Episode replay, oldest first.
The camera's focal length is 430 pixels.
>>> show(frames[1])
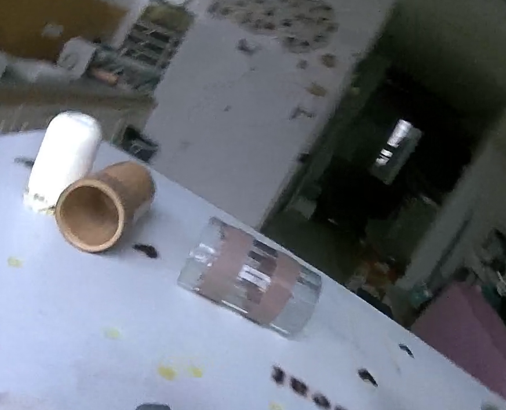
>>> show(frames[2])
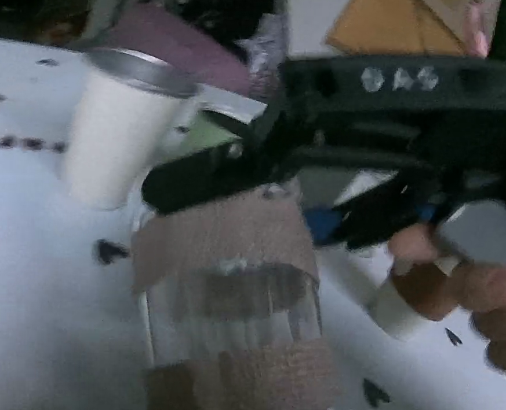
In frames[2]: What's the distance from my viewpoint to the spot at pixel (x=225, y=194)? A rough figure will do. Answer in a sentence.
From the lens, the spot at pixel (x=225, y=194) is about 12 centimetres away.
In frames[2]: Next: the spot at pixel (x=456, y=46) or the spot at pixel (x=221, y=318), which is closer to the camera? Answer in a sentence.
Of the spot at pixel (x=456, y=46) and the spot at pixel (x=221, y=318), the one in front from the camera's view is the spot at pixel (x=221, y=318).
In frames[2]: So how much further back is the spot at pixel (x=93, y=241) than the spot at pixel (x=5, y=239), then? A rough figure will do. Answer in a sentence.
The additional distance from the camera to the spot at pixel (x=93, y=241), beyond the spot at pixel (x=5, y=239), is 4 centimetres.
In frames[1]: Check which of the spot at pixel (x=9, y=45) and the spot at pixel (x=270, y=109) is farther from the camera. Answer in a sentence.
Between the spot at pixel (x=9, y=45) and the spot at pixel (x=270, y=109), the greater distance from the camera belongs to the spot at pixel (x=270, y=109).
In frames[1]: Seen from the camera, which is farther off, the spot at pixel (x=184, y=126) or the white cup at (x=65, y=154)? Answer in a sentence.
Of the spot at pixel (x=184, y=126) and the white cup at (x=65, y=154), the one farther from the camera is the spot at pixel (x=184, y=126).
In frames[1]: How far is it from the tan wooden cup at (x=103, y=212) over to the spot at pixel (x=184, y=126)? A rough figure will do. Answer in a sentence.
The real-world distance between the tan wooden cup at (x=103, y=212) and the spot at pixel (x=184, y=126) is approximately 263 centimetres.
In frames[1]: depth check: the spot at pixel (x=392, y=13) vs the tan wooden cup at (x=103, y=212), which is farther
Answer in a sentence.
For the spot at pixel (x=392, y=13) versus the tan wooden cup at (x=103, y=212), the deeper object is the spot at pixel (x=392, y=13).
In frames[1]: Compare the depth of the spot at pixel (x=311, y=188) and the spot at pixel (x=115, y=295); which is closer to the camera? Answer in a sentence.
The spot at pixel (x=311, y=188) and the spot at pixel (x=115, y=295) differ in depth, and the closer of them is the spot at pixel (x=115, y=295).
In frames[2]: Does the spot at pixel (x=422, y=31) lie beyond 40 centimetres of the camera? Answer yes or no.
yes
